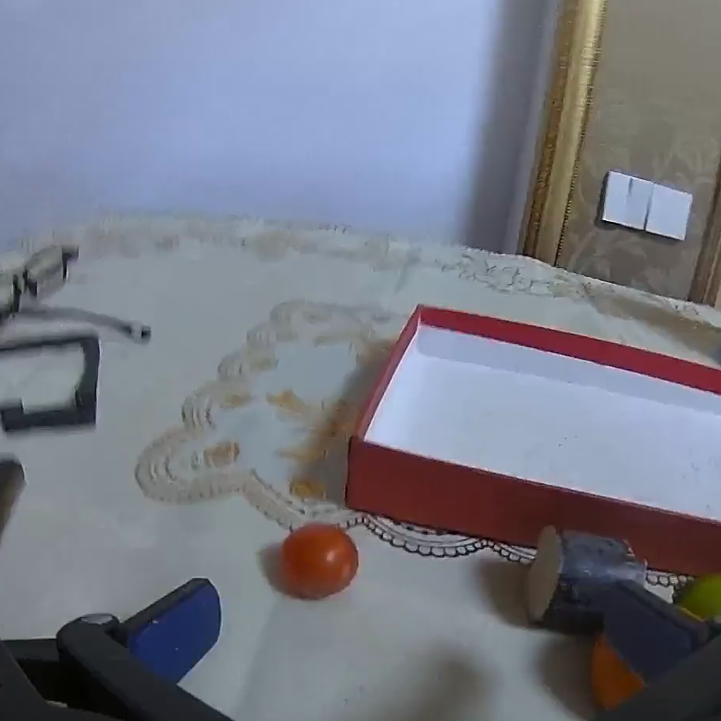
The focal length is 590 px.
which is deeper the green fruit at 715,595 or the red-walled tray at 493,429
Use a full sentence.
Comparing how far the green fruit at 715,595 and the red-walled tray at 493,429 are from the camera, the farther is the red-walled tray.

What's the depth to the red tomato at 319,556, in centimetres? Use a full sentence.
In this image, the depth of the red tomato at 319,556 is roughly 19.0 cm.

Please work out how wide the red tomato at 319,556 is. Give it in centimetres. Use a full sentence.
The span of the red tomato at 319,556 from edge to edge is 2.6 cm.

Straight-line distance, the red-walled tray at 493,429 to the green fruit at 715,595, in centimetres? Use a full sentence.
The actual distance between the red-walled tray at 493,429 and the green fruit at 715,595 is close to 16.4 cm.

